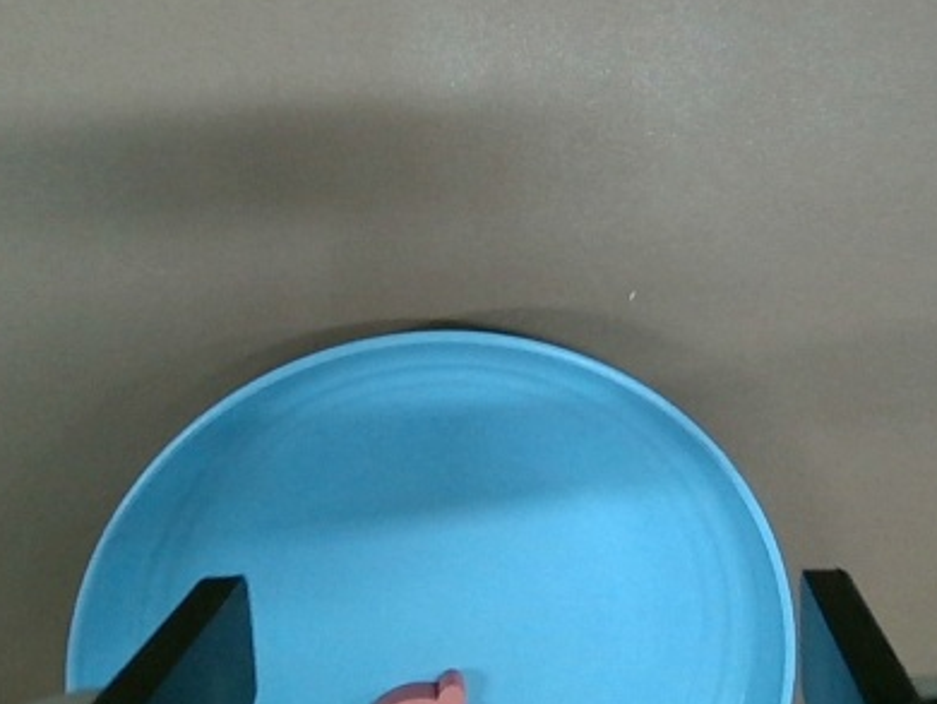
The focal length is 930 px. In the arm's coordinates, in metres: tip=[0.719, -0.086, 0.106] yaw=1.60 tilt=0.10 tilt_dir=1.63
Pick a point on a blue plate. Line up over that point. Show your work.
Blue plate: at (536, 486)
Going straight down, the gripper lands at: (513, 419)
Error right in the picture ≈ 0.006 m
Error up in the picture ≈ -0.021 m
Picture right, in the arm's axes = (cos(yaw), sin(yaw)) = (cos(1.60), sin(1.60)) = (-0.029, 1.000)
Picture up, in the arm's axes = (-sin(yaw), cos(yaw)) = (-1.000, -0.029)
Move = error right × picture right + error up × picture up = 0.006 × (-0.029, 1.000) + (-0.021) × (-1.000, -0.029) = (0.021, 0.007) m
Goal = tip + move = (0.719, -0.086) + (0.021, 0.007) = (0.740, -0.079) m
Length of the move = √(0.021² + 0.007²) = 0.022 m
Lined up before the move (within 0.02 m)? 0.022 ≥ 0.02, so no
